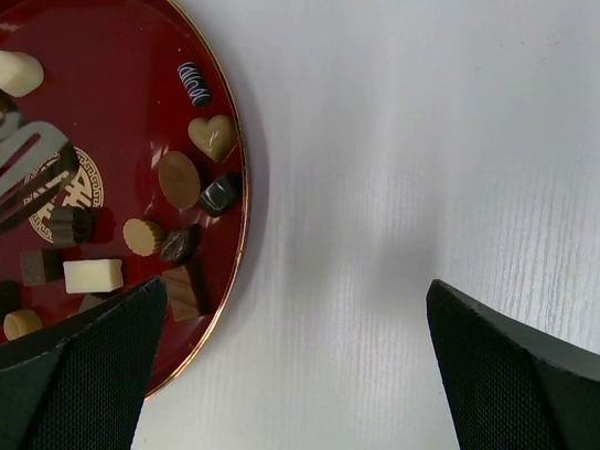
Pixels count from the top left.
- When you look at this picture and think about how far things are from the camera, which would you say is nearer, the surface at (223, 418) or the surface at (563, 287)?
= surface at (563, 287)
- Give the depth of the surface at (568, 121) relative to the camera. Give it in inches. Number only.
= 8.5
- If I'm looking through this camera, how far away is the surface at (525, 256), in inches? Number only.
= 8.8
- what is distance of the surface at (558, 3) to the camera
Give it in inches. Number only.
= 8.5
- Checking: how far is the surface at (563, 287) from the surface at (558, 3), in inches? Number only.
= 5.6
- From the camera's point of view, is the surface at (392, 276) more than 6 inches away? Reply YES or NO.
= YES
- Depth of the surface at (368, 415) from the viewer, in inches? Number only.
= 9.8
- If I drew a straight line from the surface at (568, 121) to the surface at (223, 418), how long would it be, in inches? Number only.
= 10.3
